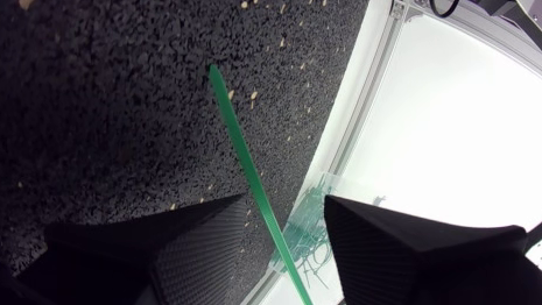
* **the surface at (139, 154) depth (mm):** 86
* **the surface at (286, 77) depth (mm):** 163
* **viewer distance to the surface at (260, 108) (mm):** 154
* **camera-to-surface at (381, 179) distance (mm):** 734
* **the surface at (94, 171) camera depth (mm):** 70
